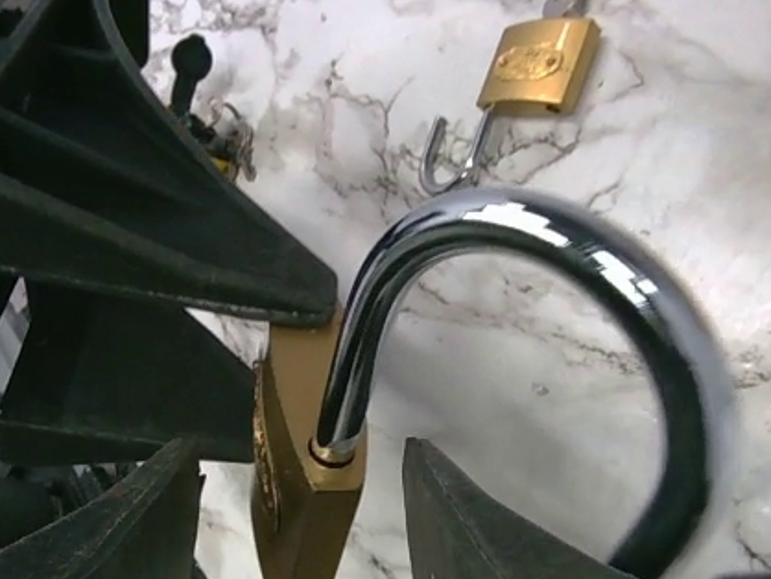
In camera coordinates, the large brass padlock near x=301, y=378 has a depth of 13.7 centimetres.
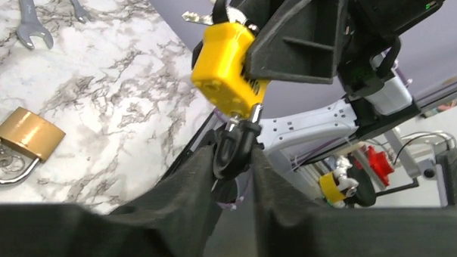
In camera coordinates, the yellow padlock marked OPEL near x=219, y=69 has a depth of 14.4 centimetres.
